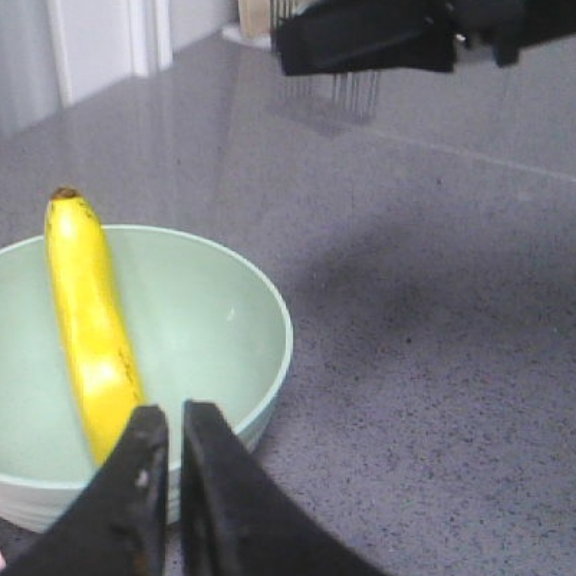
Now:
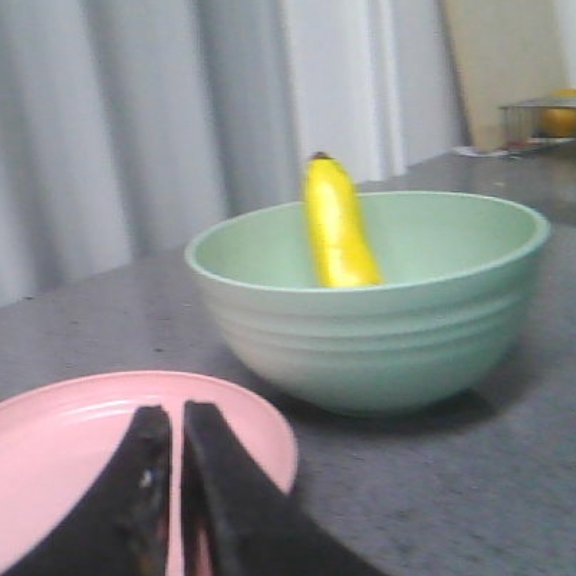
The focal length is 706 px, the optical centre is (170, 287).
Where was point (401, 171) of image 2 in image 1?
[167, 60]
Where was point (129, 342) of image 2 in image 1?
out of view
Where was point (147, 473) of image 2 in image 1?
on the gripper
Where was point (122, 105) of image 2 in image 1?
out of view
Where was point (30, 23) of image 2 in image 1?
out of view
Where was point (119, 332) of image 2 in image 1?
out of view
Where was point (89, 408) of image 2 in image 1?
out of view
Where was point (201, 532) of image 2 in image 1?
on the gripper
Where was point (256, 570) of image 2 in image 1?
on the gripper
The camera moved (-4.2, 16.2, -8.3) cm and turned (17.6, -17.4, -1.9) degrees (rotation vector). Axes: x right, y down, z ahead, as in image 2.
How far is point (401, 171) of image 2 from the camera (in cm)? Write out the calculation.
Same point in image 1: (167, 60)
Lens distortion: small
With the camera's turn undone = (167, 60) rotated by (-17.6, 17.4, 1.9) degrees = (388, 284)
Disparity in y = 284 - 171 = 113 px
Pixels from centre = 284 - 287 = -3 px
Depth = (focal length * move down - pixels from centre * move ahead) / disparity = (706 * 16.2 - (-3) * (-8.3)) / 113 = (11437.2 - 24.9) / 113 = 11412.3 / 113 = 101.0 cm
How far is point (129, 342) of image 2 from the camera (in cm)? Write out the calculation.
Same point in image 1: out of view, so can't triangulate
Depth ~ 56.0 cm
